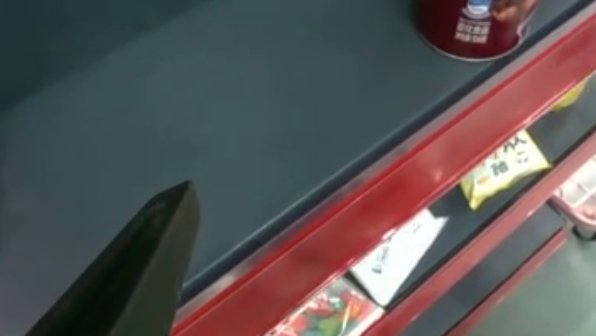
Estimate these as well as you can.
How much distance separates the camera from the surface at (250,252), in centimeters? 25.1 centimeters
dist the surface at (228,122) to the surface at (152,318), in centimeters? 19.5 centimeters
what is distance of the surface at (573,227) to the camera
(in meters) 1.224 meters
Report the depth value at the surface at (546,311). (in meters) 1.148 meters
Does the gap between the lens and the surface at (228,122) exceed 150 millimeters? yes
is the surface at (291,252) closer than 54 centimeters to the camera yes
